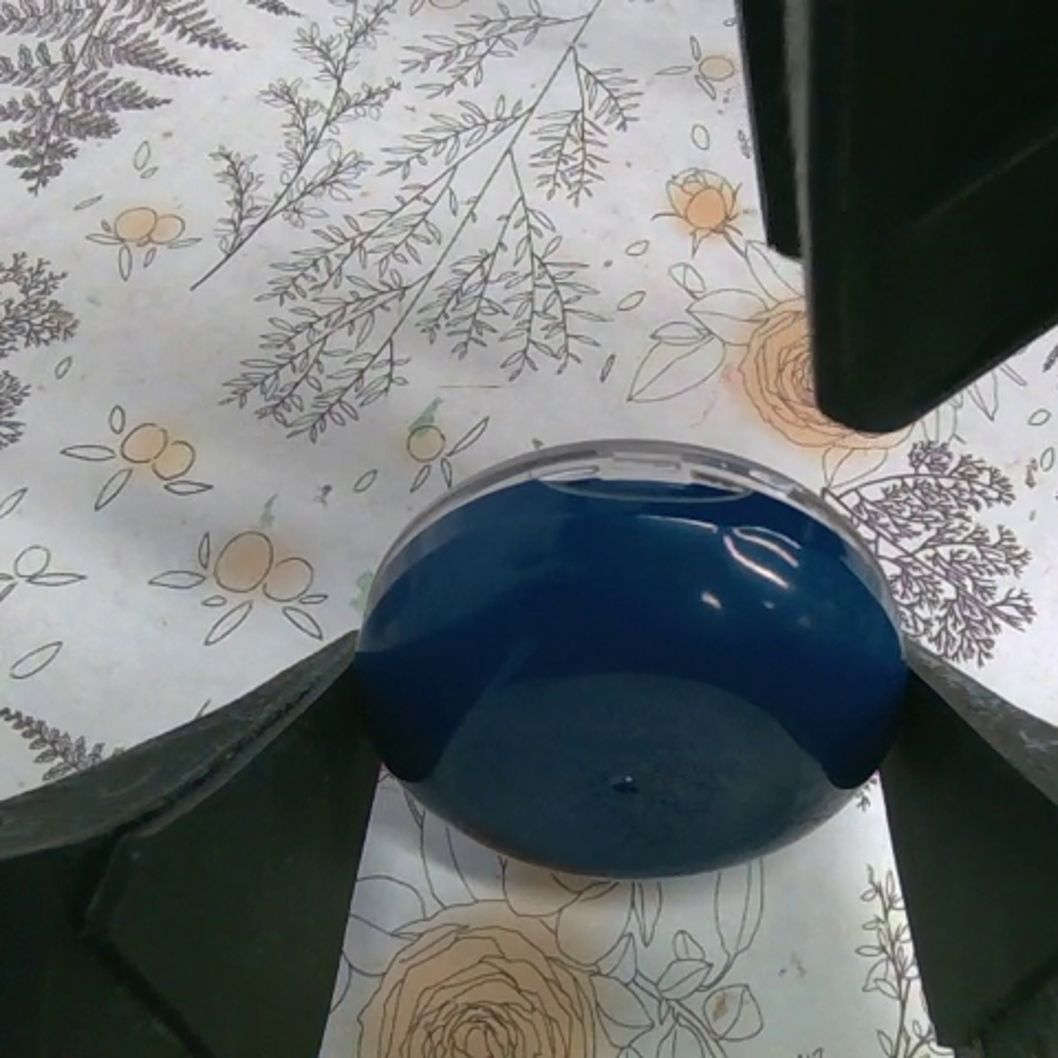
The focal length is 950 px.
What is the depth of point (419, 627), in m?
0.113
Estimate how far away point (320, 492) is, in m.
0.193
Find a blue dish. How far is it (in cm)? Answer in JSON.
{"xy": [633, 673], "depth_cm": 10.7}
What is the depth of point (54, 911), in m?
0.064
